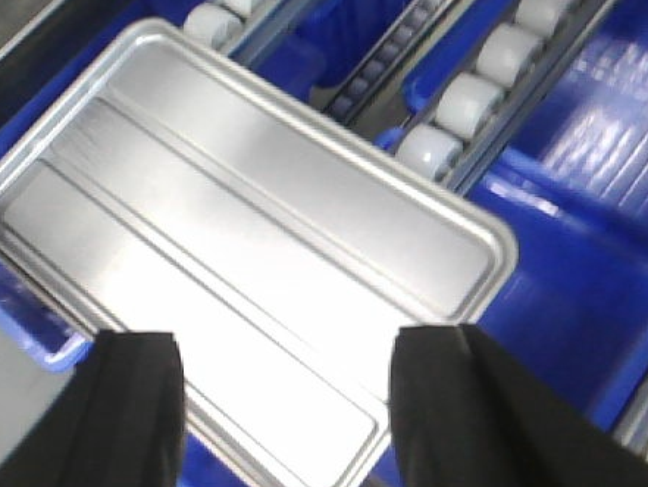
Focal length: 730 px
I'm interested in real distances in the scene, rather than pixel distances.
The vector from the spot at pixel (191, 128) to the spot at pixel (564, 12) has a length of 8.8 in.
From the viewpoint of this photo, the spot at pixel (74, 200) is 14.6 in away.
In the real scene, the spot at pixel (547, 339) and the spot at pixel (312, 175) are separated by 24.2 in, point to point.
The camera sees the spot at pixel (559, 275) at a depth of 34.7 in.
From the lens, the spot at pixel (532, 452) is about 3.4 in away.
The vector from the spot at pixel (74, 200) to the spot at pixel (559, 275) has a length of 25.7 in.
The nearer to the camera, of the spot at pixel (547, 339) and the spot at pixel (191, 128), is the spot at pixel (191, 128).
